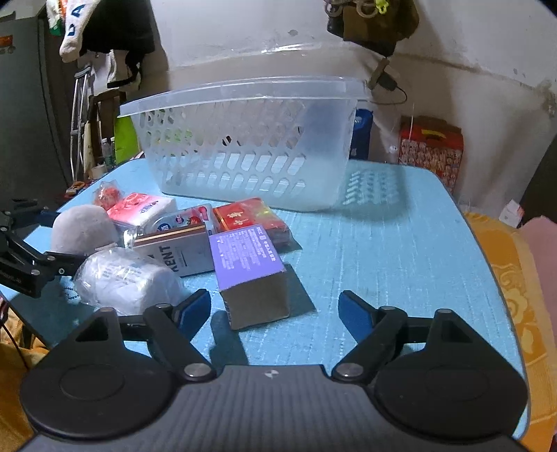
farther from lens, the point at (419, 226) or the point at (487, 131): point at (487, 131)
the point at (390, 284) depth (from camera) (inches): 7.0
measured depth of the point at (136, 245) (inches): 6.6
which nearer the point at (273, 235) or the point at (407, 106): point at (273, 235)
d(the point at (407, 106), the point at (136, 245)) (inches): 38.0
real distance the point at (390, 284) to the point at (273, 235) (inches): 3.9
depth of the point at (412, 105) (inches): 30.3
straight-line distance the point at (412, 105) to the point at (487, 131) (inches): 13.2
